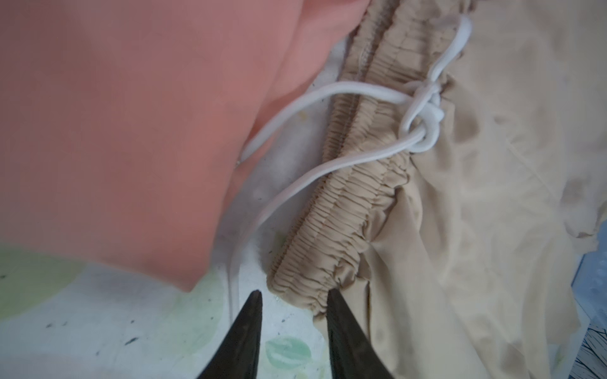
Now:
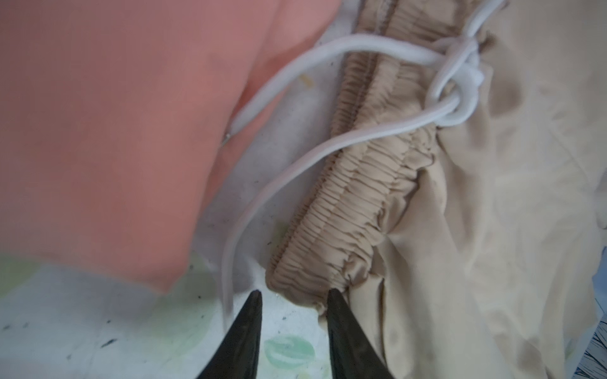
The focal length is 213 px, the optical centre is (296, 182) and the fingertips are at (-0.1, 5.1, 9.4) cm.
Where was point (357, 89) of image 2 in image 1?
[344, 120]
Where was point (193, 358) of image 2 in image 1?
[202, 356]
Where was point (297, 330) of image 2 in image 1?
[295, 331]
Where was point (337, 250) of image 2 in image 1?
[329, 256]
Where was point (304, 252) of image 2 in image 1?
[300, 258]
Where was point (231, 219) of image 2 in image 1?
[239, 231]
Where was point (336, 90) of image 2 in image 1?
[326, 121]
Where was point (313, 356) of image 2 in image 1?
[309, 357]
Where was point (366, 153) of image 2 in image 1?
[351, 174]
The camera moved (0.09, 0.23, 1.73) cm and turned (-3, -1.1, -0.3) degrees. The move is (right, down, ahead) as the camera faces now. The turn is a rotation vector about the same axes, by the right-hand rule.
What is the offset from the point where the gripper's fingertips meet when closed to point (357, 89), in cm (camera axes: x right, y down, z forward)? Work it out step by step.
Match in image 1: (344, 120)
Lens distortion: small
With the camera's turn undone = (344, 120) rotated by (3, 1.1, 0.3) degrees = (350, 108)
Disparity in y = 108 - 89 = 19 px
Pixels from centre = 108 - 182 = -74 px
Depth = (focal length * move down - pixels from centre * move ahead) / disparity = (213 * 0.23 - (-74) * 1.73) / 19 = (48.99 - (-128.02)) / 19 = 177.01 / 19 = 9.3 cm
Right of the camera ≈ 2.7 cm
Down from the camera ≈ -3.8 cm
Offset = (right, down, depth) - fingertips = (2.7, -3.8, 9.3) - (-0.1, 5.1, 9.4) = (2.8, -8.9, -0.1) cm
Between the fingers? no
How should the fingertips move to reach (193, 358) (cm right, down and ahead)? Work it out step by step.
Match in image 1: (202, 356)
Lens distortion: small
With the camera's turn undone = (202, 356) rotated by (3, 1.1, 0.3) degrees = (210, 336)
Disparity in y = 336 - 358 = -22 px
Pixels from centre = 336 - 182 = 154 px
Depth = (focal length * move down - pixels from centre * move ahead) / disparity = (213 * 0.23 - 154 * 1.73) / (-22) = (48.99 - 266.42) / (-22) = -217.43 / (-22) = 9.9 cm
Right of the camera ≈ -4.7 cm
Down from the camera ≈ 7.6 cm
Offset = (right, down, depth) - fingertips = (-4.7, 7.6, 9.9) - (-0.1, 5.1, 9.4) = (-4.6, 2.5, 0.5) cm
Between the fingers? no
